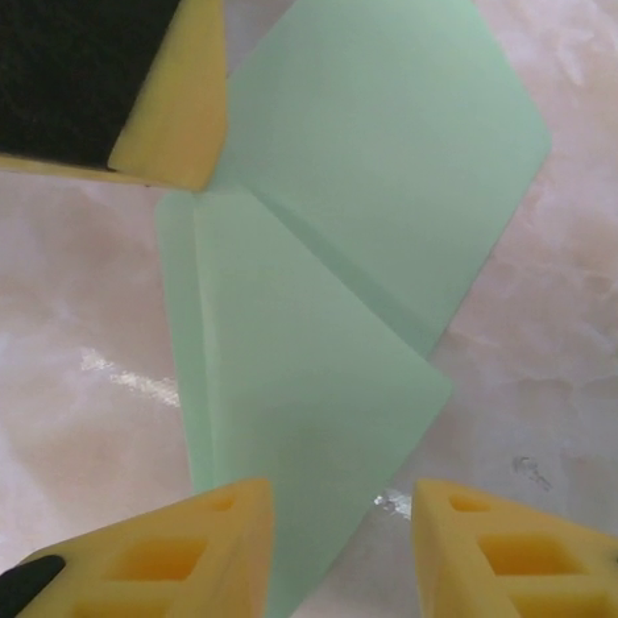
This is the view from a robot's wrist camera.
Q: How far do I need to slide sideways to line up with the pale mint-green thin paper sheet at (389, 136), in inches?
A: 0.6 in right.
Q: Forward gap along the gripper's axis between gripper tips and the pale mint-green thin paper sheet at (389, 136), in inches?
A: 4.5 in.
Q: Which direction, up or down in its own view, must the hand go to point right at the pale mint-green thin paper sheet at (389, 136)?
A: Up.
